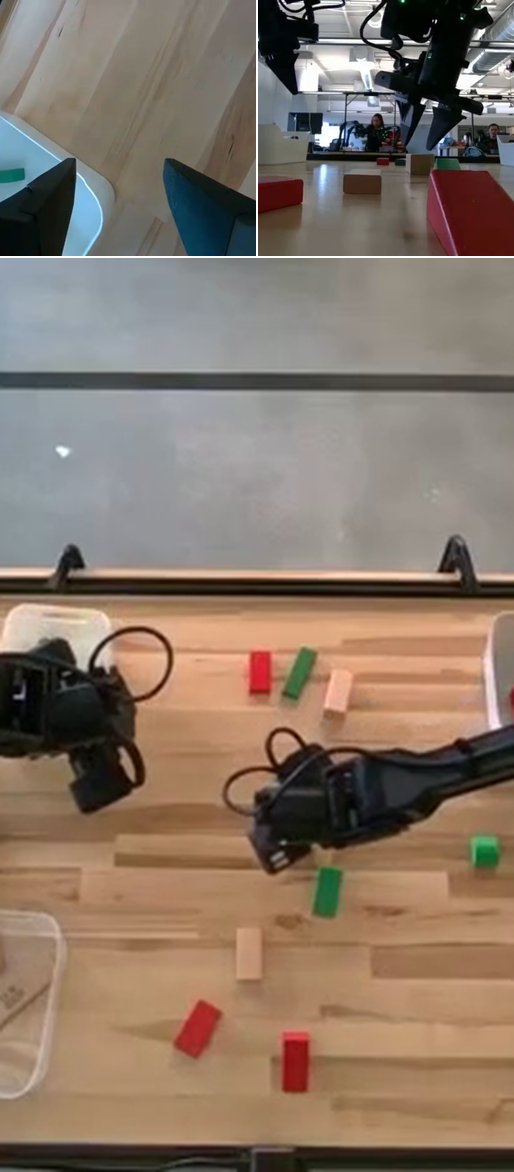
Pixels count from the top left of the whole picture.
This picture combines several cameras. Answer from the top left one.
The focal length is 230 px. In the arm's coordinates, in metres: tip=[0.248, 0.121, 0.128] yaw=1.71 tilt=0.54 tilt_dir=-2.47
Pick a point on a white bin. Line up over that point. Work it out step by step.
White bin: pixel (86, 206)
Spot straight below the gripper: (152, 162)
Error right in the image ~ -0.074 m
Error up in the image ~ -0.049 m
Image right, in the arm's axes = (cos(yaw), sin(yaw)) = (cos(1.71), sin(1.71)) = (-0.139, 0.990)
Image up, in the arm's axes = (-sin(yaw), cos(yaw)) = (-0.990, -0.139)
Move = error right * image right + error up * image up = -0.074 * (-0.139, 0.990) + (-0.049) * (-0.990, -0.139) = (0.059, -0.066) m
Goal = tip + move = (0.248, 0.121) + (0.059, -0.066) = (0.307, 0.055) m
Length of the move = sqrt(0.059**2 + (-0.066)**2) = 0.089 m
Lined up before moving (within 0.02 m)? 0.089 >= 0.02, so no
